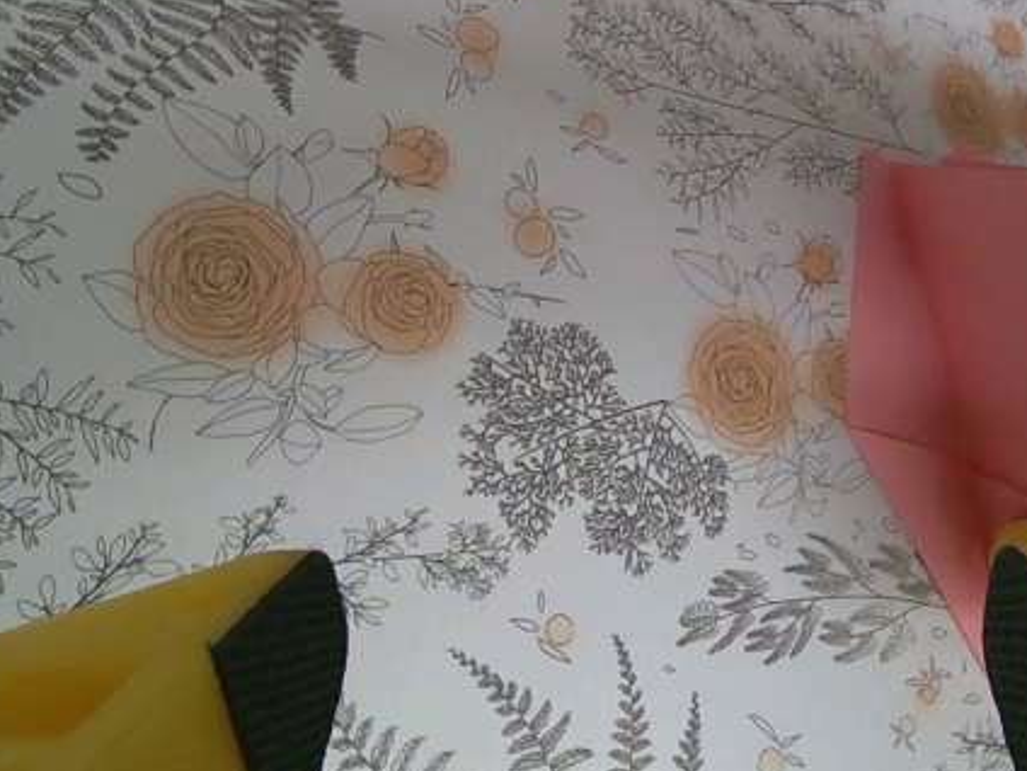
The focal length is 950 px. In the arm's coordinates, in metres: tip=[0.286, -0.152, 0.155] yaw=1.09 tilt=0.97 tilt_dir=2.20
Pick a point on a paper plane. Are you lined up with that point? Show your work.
Paper plane: pixel (962, 355)
Spot straight below the gripper: (310, 612)
Offset right in the image ~ 0.196 m
Offset up in the image ~ 0.079 m
Image right, in the arm's axes = (cos(yaw), sin(yaw)) = (cos(1.09), sin(1.09)) = (0.462, 0.887)
Image up, in the arm's axes = (-sin(yaw), cos(yaw)) = (-0.887, 0.462)
Move = offset right * image right + offset up * image up = 0.196 * (0.462, 0.887) + 0.079 * (-0.887, 0.462) = (0.020, 0.210) m
Target = tip + move = (0.286, -0.152) + (0.020, 0.210) = (0.306, 0.058) m
Distance to move = sqrt(0.020**2 + 0.210**2) = 0.211 m
Lined up (within 0.02 m)? 0.211 >= 0.02, so no
